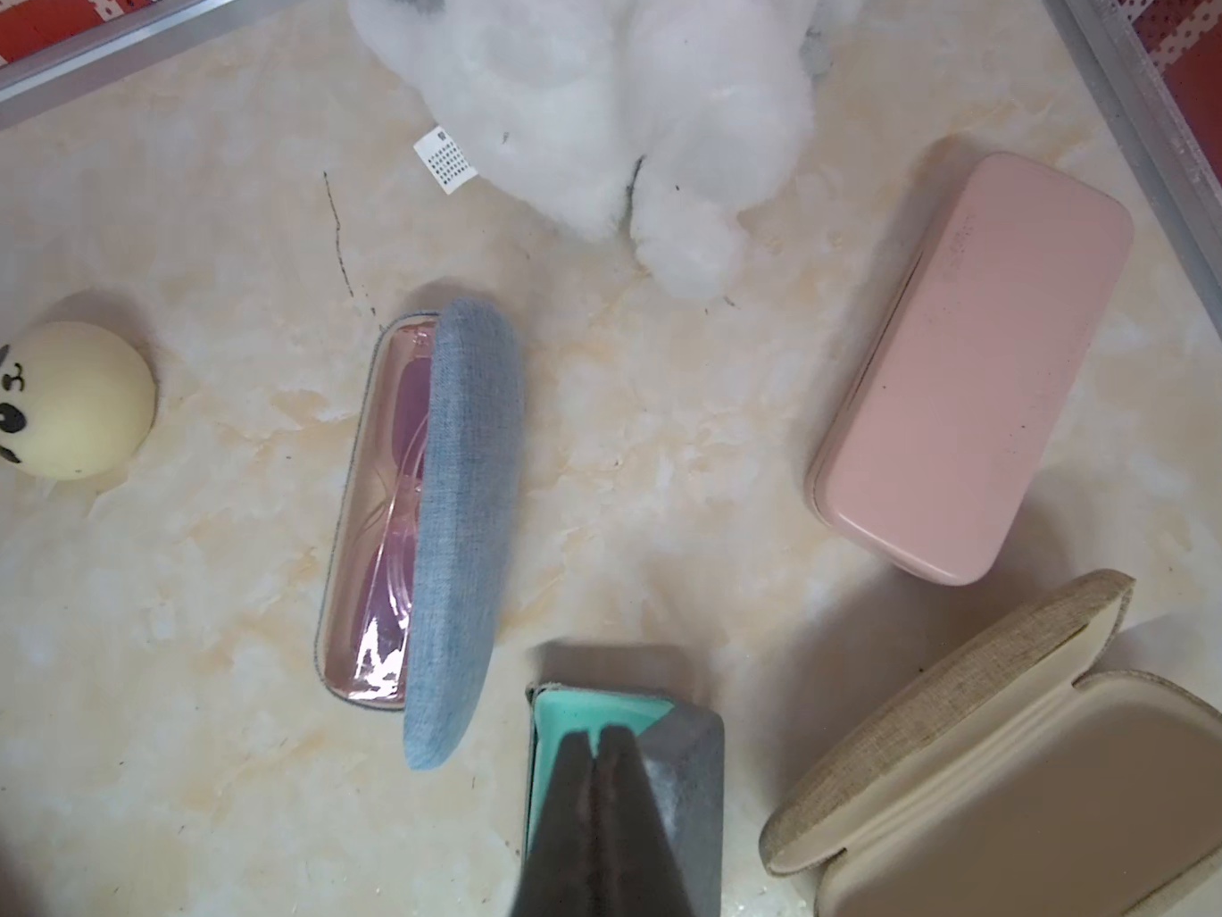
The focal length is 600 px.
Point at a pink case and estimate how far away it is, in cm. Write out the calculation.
Pixel: (939, 433)
Endpoints: (883, 552), (1070, 178)
Size in pixels = sqrt((1070 - 883)^2 + (552 - 178)^2) = 418 px
Actual size ≈ 17.3 cm
Distance from the camera = focal length * actual size / size in pixels = 600 * 17.3 / 418 = 24.8 cm
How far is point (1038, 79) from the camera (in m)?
0.297
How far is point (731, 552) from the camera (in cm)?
27.2
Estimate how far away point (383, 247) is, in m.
0.314
